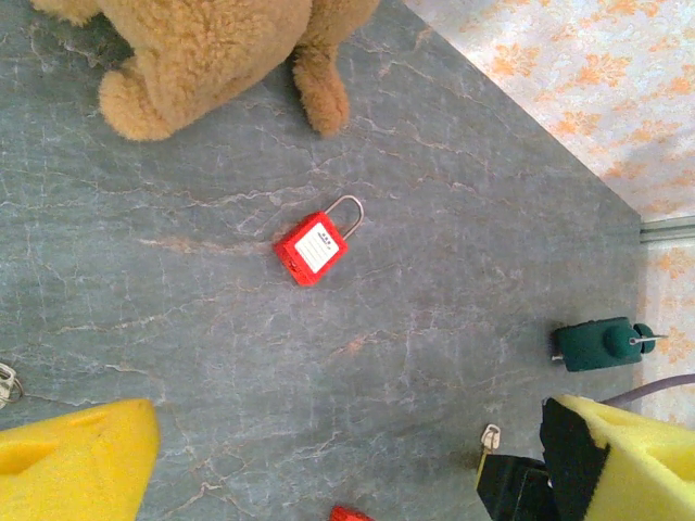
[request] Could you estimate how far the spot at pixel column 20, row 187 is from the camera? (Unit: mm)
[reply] Roughly 236 mm from the viewpoint.
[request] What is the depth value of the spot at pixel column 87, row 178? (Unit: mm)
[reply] It's 255 mm away.
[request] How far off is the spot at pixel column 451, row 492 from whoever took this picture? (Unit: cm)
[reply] Depth: 41.6 cm.
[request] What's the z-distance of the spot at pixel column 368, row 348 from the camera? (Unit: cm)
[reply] Approximately 37.0 cm.
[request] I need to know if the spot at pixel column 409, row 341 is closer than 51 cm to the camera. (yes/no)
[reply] Yes.
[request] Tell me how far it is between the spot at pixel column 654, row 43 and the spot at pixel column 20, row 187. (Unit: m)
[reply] It comes to 0.551 m.
